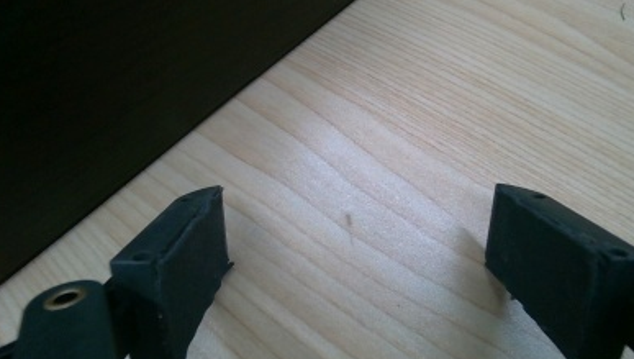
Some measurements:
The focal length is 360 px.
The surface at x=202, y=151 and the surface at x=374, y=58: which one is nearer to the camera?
The surface at x=202, y=151, it seems.
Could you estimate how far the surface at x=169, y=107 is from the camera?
That's 11.1 cm.
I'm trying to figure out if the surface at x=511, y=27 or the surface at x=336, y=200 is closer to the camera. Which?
That's the surface at x=336, y=200.
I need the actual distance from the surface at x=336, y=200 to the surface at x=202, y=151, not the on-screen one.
Close to 4.9 cm.
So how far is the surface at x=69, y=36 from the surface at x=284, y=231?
The distance is about 7.0 cm.
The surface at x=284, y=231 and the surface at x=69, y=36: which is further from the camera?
The surface at x=284, y=231, by depth.
